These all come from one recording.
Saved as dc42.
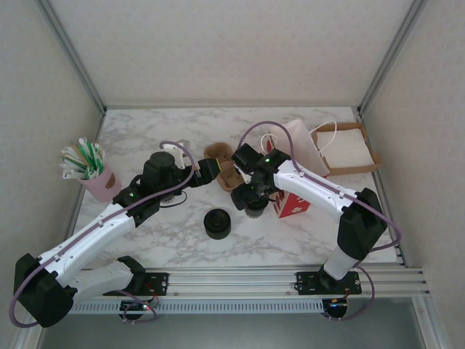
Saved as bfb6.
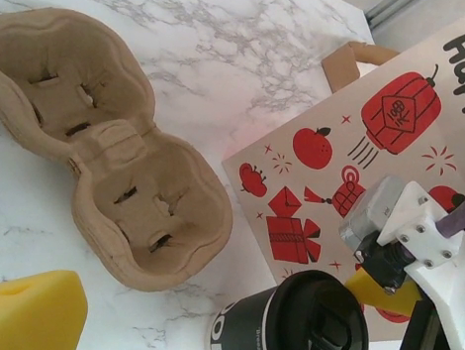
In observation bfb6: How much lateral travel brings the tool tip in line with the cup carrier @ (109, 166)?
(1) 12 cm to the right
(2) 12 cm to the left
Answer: 2
